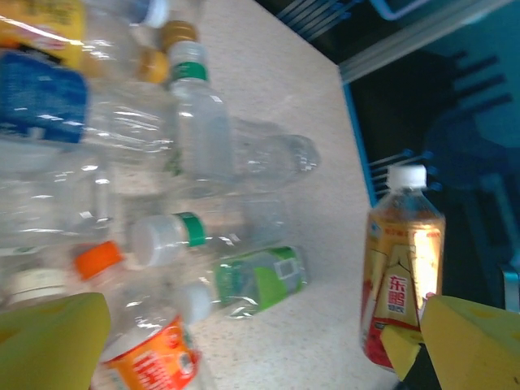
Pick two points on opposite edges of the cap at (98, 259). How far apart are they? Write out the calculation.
Actual span ≈ 1.6 cm
Opposite edges: (92, 249), (103, 269)
Span in the image = sqrt((103 - 92)^2 + (269 - 249)^2) = 23 px
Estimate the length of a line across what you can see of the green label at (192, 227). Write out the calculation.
Actual span ≈ 3.0 cm
Opposite edges: (185, 212), (200, 244)
Span in the image = sqrt((200 - 185)^2 + (244 - 212)^2) = 35 px
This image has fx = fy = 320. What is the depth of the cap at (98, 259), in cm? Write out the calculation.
Distance = focal length * actual span / span in the image = 320 * 1.6 / 23 = 22.3 cm
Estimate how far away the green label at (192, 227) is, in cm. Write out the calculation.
Distance = focal length * actual span / span in the image = 320 * 3.0 / 35 = 27.4 cm
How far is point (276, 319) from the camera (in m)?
0.382
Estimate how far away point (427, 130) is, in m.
0.704
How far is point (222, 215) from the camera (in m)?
0.359
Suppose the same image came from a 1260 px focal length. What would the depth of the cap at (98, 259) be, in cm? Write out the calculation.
Distance = focal length * actual span / span in the image = 1260 * 1.6 / 23 = 87.7 cm
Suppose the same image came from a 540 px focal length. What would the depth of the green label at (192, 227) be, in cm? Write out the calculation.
Distance = focal length * actual span / span in the image = 540 * 3.0 / 35 = 46.3 cm
